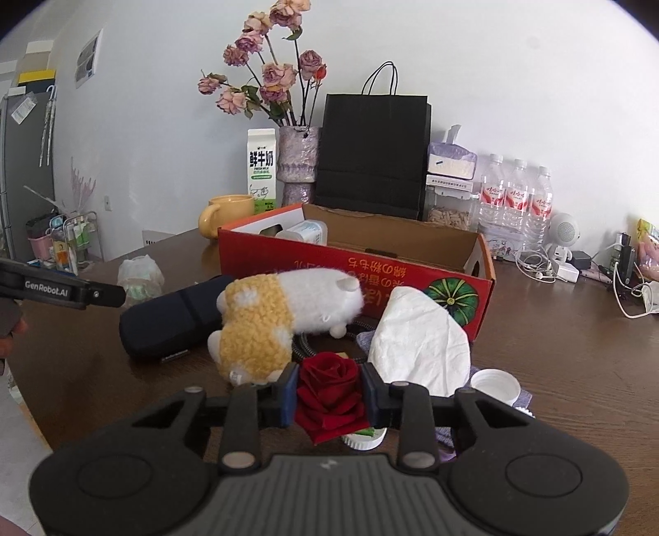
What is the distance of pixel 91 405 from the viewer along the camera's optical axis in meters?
0.177

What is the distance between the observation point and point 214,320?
263mm

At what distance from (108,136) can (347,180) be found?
4.736 feet

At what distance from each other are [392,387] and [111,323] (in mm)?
327

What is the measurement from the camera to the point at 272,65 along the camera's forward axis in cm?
52.7

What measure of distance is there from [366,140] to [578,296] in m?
0.556

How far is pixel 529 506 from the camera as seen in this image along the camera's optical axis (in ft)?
0.118

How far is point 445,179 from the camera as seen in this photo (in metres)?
0.552

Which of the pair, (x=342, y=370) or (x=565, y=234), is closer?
(x=342, y=370)

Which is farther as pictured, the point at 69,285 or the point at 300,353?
the point at 300,353

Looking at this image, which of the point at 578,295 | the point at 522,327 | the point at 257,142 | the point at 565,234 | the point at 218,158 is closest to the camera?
the point at 522,327

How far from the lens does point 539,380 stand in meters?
0.237

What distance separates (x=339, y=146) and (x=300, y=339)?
0.568 m

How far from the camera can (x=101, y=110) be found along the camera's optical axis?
111.5cm

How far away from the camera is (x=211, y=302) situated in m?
0.275

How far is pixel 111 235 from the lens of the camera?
4.605 feet

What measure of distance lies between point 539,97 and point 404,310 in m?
0.717

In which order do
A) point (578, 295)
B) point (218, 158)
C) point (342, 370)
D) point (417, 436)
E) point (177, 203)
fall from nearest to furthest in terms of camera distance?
point (417, 436)
point (342, 370)
point (578, 295)
point (218, 158)
point (177, 203)

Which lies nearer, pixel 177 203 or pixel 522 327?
pixel 522 327

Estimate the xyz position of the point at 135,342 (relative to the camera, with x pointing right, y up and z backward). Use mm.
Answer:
(-167, -38, -223)

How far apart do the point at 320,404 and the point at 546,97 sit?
0.831 m

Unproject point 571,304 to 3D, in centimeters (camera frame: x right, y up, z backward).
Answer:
(41.1, -1.0, -40.3)

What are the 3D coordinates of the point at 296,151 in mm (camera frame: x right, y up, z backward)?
(-82, 359, -691)
